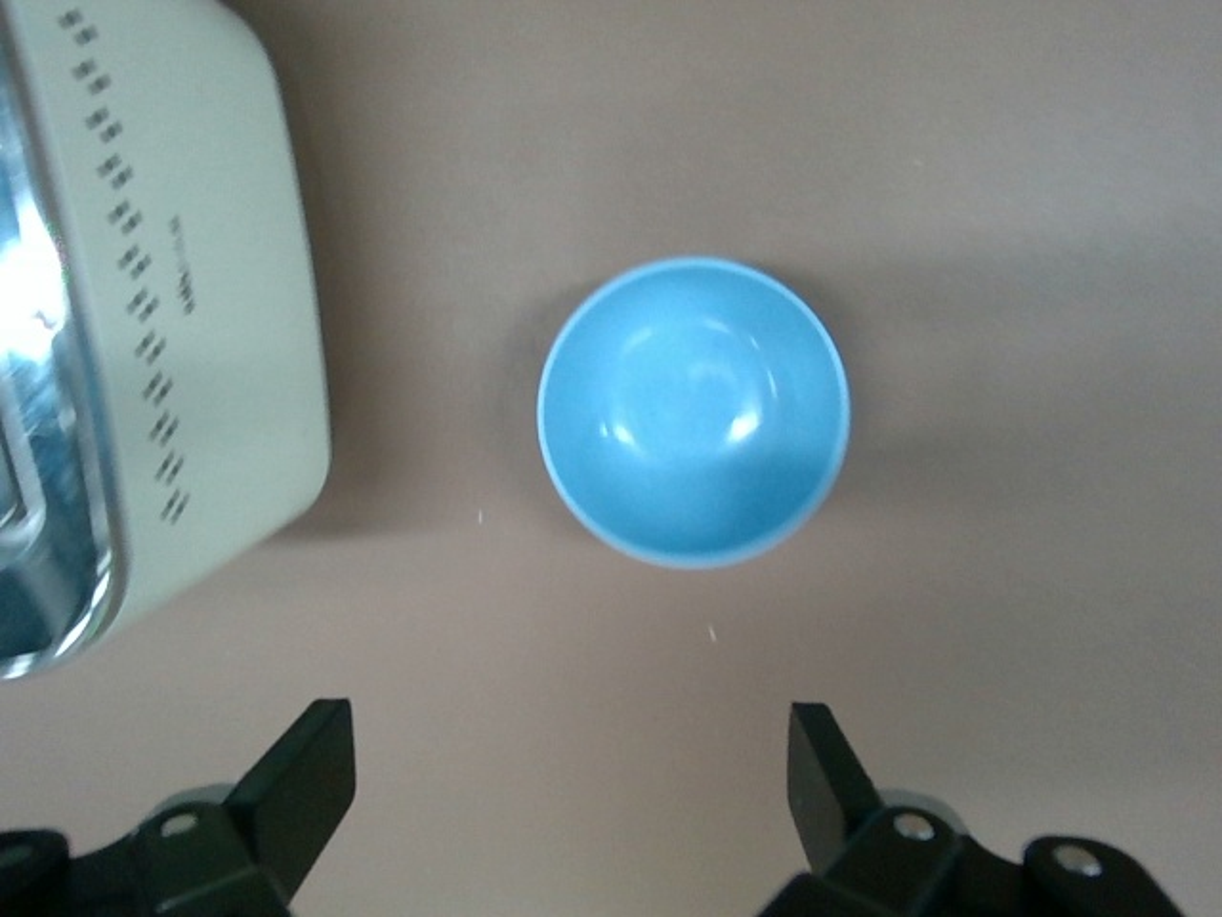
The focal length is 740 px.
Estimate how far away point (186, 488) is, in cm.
25.0
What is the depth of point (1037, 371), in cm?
35.8
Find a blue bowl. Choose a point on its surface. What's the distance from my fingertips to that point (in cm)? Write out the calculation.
Where the fingertips would meet: pixel (570, 746), depth: about 16.4 cm
Blue bowl: pixel (694, 390), depth: about 34.8 cm
Forward = object depth - fingertip depth = 34.8 - 16.4 = 18.4 cm
Right of the fingertips: about 4.7 cm
Down from the fingertips: about -9.8 cm
Total distance = sqrt(forward^2 + right^2 + down^2) = sqrt(18.4^2 + 4.7^2 + (-9.8)^2) = 21.4 cm
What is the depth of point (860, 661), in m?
0.396
